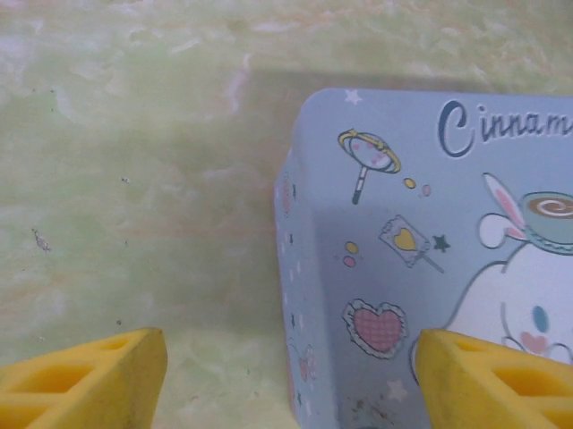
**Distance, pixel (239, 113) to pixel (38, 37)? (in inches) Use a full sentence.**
The direct distance between pixel (239, 113) and pixel (38, 37) works out to 4.4 in.

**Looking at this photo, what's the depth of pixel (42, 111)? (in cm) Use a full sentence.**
From the viewpoint of this photo, pixel (42, 111) is 17.2 cm away.

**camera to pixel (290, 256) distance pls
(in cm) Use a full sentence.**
The z-distance from the camera to pixel (290, 256) is 14.7 cm.

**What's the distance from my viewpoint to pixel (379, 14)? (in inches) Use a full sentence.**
From where the picture was taken, pixel (379, 14) is about 9.3 in away.

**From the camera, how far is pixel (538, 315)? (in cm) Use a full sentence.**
Pixel (538, 315) has a depth from the camera of 11.1 cm.

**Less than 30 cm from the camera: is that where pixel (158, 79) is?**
Yes

